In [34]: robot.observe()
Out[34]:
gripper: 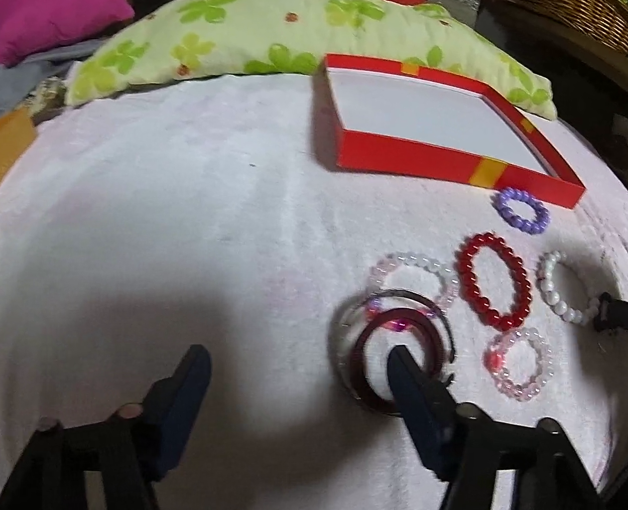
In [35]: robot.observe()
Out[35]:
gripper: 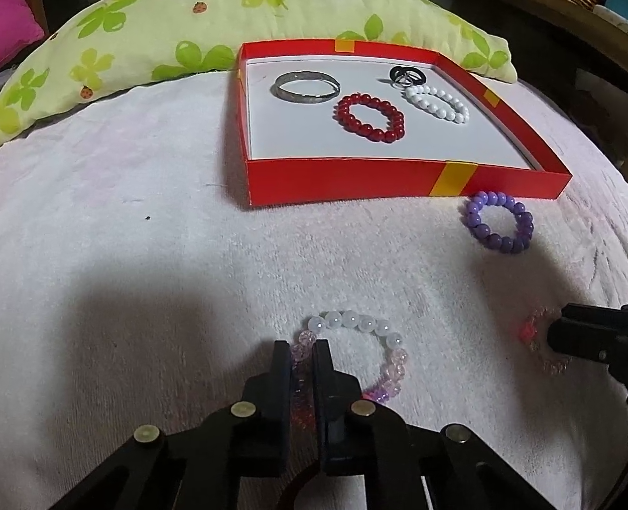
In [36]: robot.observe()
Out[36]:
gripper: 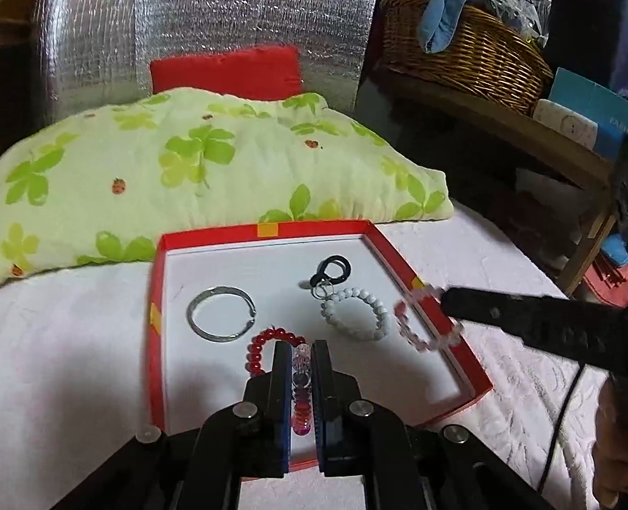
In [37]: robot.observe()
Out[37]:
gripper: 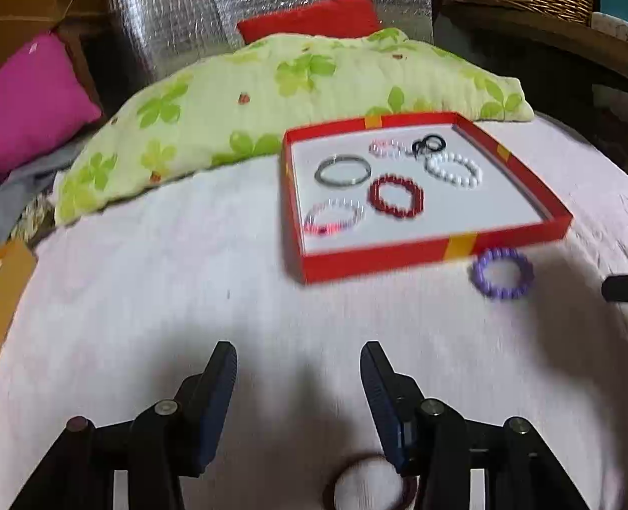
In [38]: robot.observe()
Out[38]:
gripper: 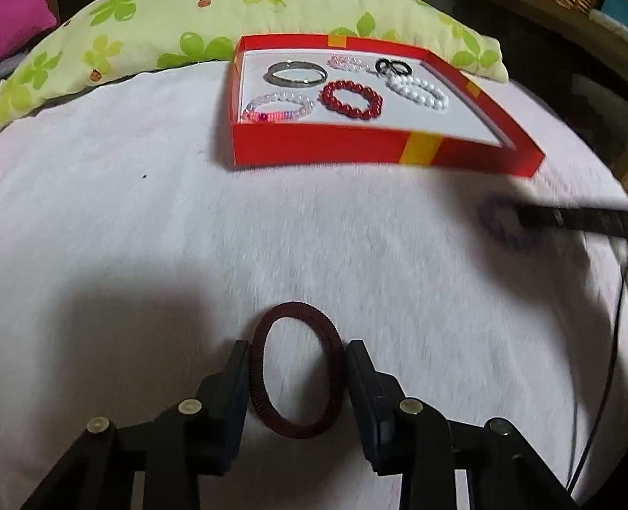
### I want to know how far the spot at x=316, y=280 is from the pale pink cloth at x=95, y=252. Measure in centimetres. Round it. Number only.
13

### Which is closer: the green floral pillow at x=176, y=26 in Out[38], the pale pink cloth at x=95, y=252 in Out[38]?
pale pink cloth

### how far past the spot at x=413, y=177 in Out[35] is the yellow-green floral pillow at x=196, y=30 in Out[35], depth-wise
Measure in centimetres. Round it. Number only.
10

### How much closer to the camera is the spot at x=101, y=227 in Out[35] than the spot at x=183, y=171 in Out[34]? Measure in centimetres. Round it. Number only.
6

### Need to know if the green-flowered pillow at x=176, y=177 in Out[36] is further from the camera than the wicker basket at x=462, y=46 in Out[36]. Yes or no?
No

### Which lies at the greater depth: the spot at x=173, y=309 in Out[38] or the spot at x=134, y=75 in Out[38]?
spot at x=134, y=75 in Out[38]

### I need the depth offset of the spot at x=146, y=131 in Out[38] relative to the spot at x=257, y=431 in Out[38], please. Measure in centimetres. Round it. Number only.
11

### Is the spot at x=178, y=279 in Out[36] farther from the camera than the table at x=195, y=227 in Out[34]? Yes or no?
Yes

